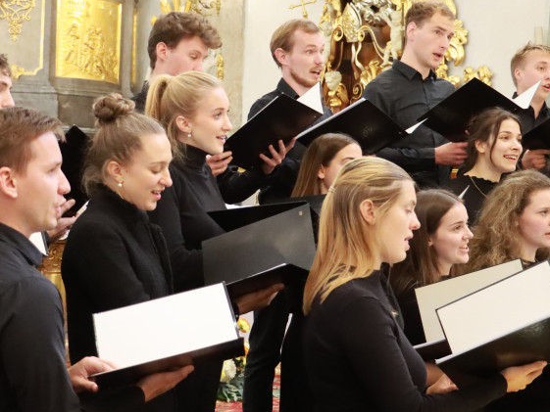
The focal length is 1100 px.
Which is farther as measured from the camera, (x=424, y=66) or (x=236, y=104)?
(x=236, y=104)

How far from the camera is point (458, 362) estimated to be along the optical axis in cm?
252

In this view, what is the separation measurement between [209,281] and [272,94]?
1604 mm

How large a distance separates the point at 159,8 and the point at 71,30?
106 centimetres

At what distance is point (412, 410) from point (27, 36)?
362 inches

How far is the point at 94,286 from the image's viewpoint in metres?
2.56

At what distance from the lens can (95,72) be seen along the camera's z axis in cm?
1130

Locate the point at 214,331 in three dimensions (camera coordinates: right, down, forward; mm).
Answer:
(-118, 243, 2112)

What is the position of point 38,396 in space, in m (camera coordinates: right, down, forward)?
(-0.41, 0.33, 1.89)

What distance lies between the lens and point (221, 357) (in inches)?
84.4

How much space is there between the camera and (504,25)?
818 cm

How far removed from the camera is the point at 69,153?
11.4 feet

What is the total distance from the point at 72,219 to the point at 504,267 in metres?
1.41

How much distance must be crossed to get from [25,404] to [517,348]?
3.92 feet

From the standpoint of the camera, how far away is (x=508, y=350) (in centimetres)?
255

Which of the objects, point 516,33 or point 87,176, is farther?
point 516,33

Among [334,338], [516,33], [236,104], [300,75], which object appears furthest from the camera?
[236,104]

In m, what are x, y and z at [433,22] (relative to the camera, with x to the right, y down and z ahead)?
(0.64, -0.74, 4.50)

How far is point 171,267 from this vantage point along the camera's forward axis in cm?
286

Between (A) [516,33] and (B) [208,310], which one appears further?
(A) [516,33]

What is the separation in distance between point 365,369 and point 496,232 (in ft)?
3.96

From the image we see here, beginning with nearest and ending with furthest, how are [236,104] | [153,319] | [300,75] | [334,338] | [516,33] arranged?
[153,319] → [334,338] → [300,75] → [516,33] → [236,104]

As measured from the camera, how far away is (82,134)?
3.51 metres
